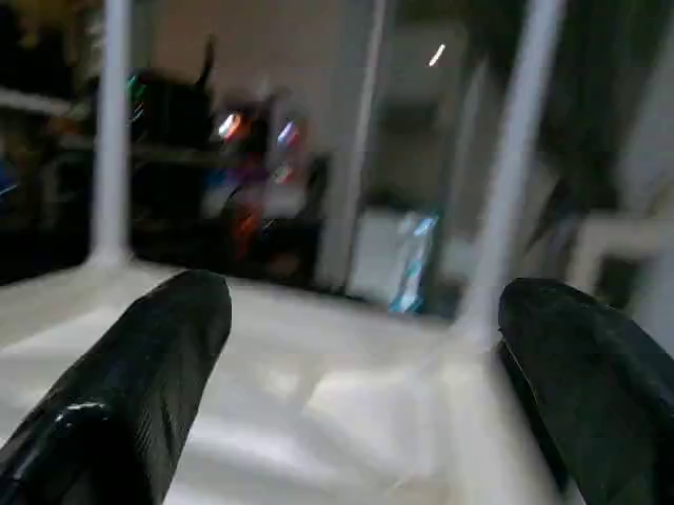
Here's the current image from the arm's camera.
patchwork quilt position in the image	Not in this picture
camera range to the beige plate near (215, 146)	Not in the image
